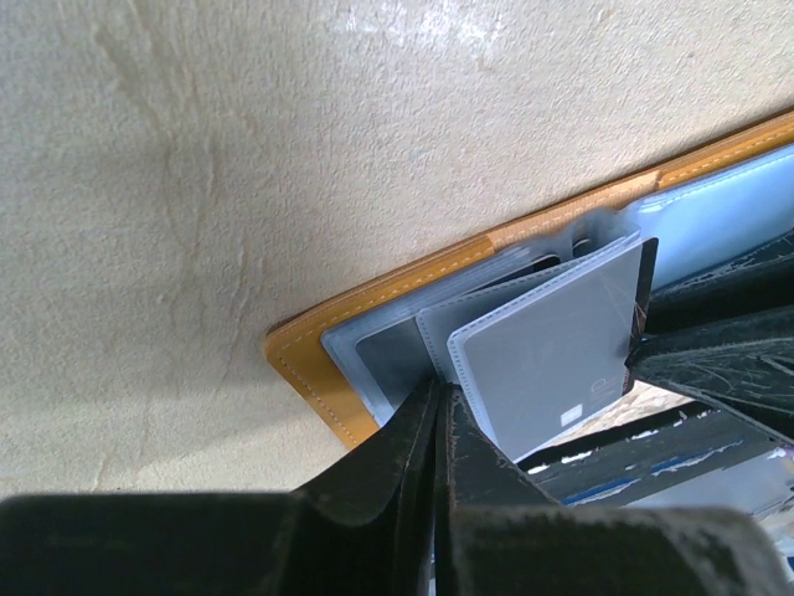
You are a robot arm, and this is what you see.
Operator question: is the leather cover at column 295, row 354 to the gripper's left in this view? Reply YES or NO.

YES

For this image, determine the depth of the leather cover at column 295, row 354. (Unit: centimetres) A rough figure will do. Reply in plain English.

That's 12 cm.

